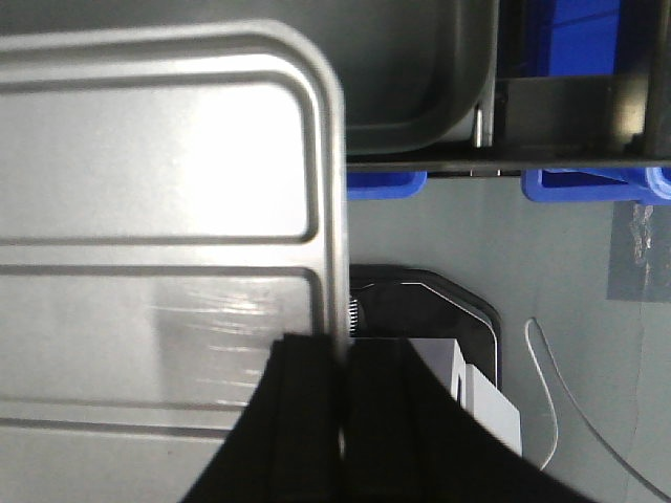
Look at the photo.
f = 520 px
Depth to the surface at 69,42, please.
approx. 4.9 in
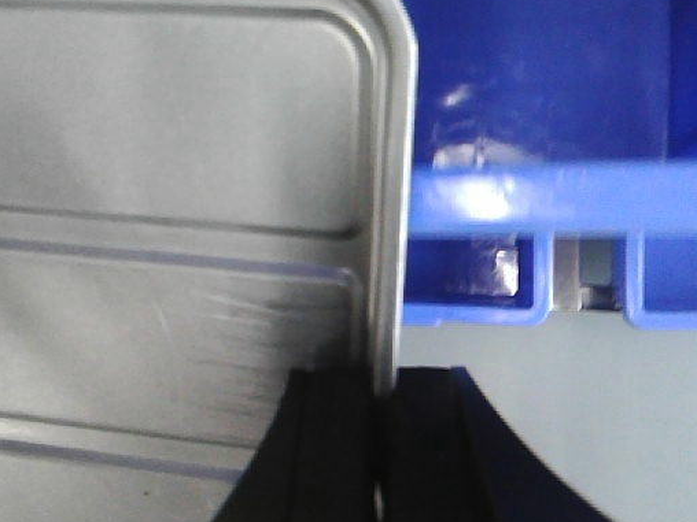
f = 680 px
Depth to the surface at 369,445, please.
approx. 3.7 in
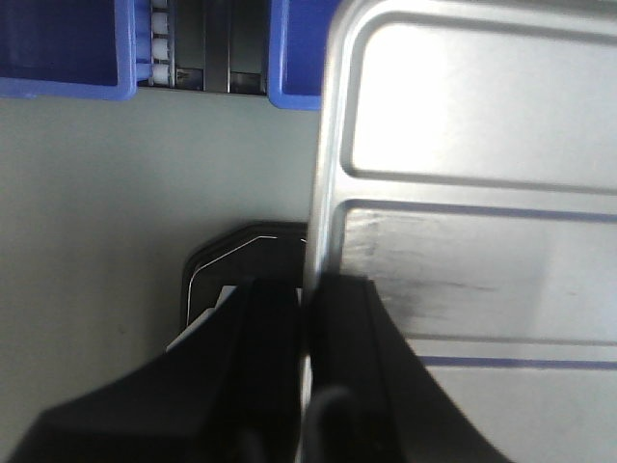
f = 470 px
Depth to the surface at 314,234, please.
approx. 4.6 in
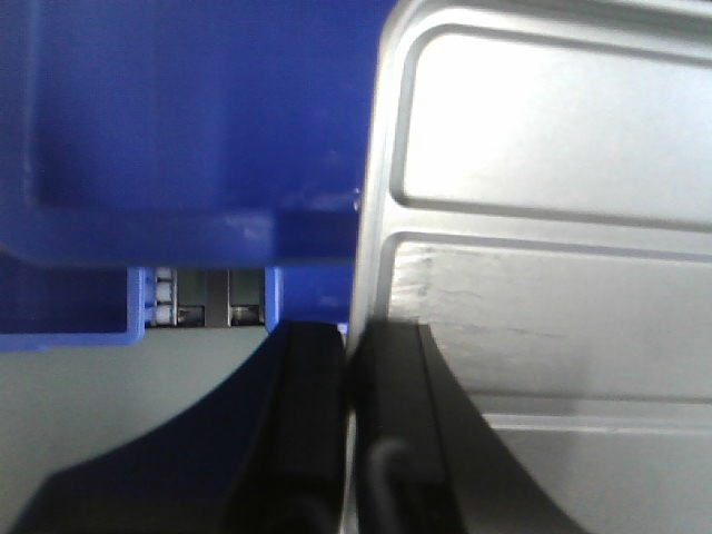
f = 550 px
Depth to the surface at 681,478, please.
approx. 5.5 in
